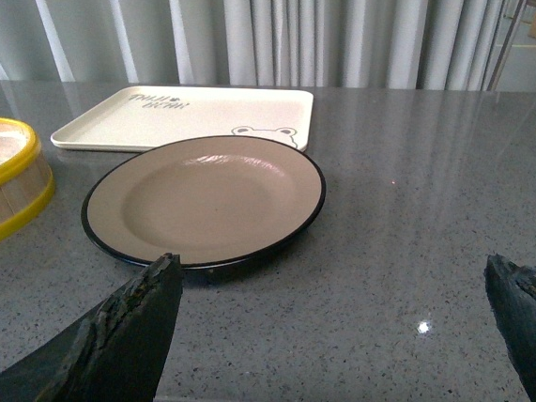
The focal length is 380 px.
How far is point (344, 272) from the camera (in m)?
0.32
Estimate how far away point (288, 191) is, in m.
0.38
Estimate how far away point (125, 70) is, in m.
0.82
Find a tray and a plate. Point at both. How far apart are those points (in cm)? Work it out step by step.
Tray: at (141, 117), depth ≈ 63.0 cm
Plate: at (218, 200), depth ≈ 38.5 cm
Gap in the image plane ≈ 22.1 cm
Depth gap = 63.0 - 38.5 = 24.5 cm
Total distance = sqrt(gap in the image plane^2 + depth gap^2) = sqrt(22.1^2 + 24.5^2) = 33.0 cm
